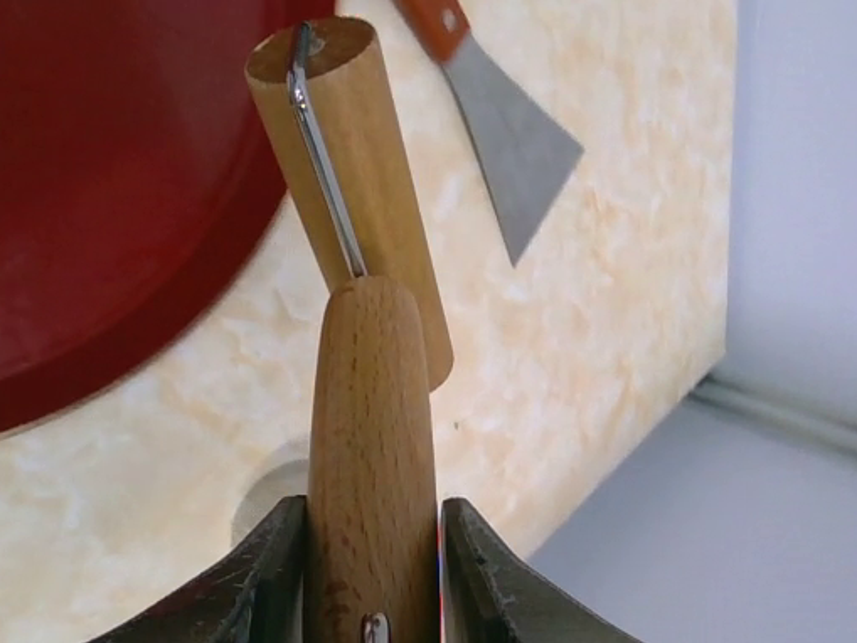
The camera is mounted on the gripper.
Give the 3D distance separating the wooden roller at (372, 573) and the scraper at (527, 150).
Around 33.2 cm.

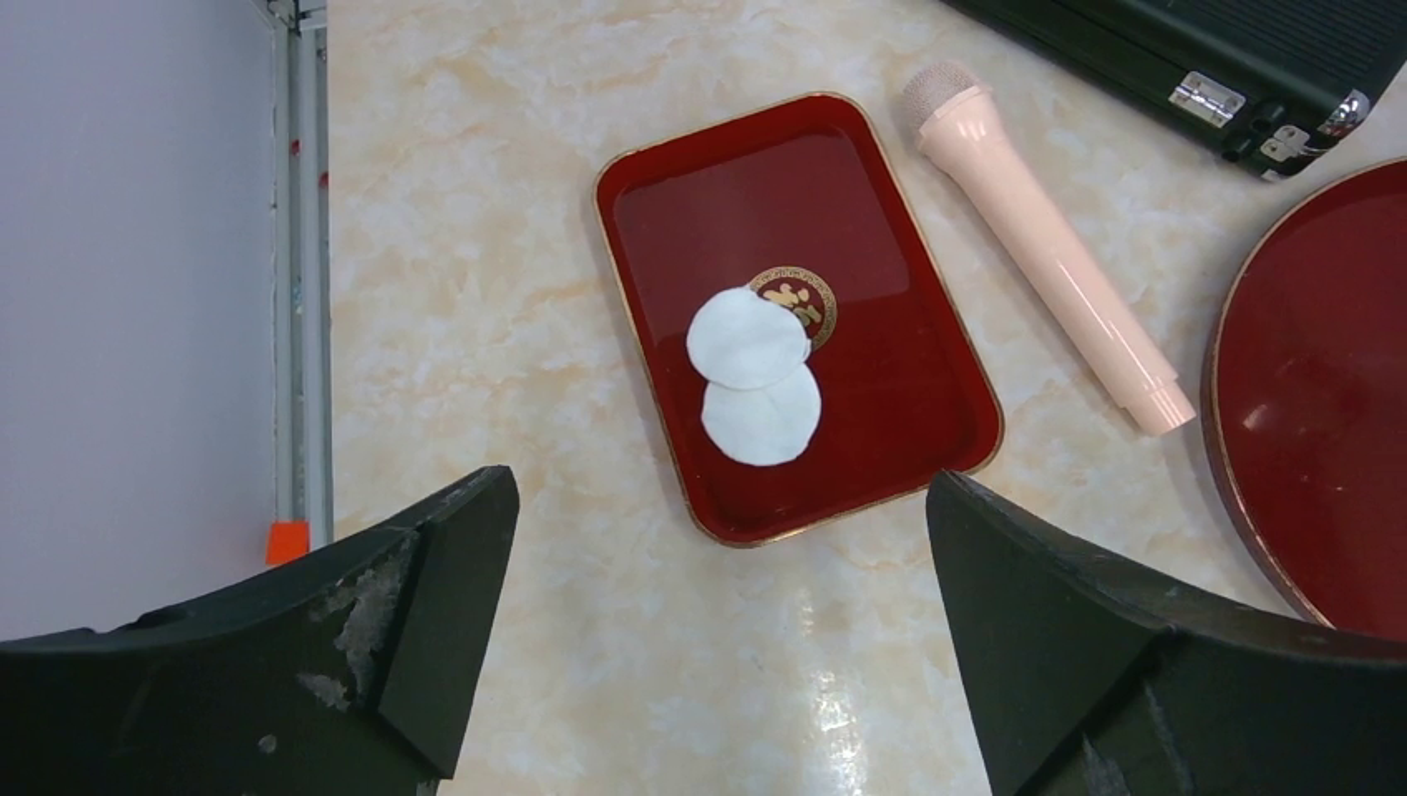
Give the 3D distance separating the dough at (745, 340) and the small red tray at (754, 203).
Around 9.0 cm.

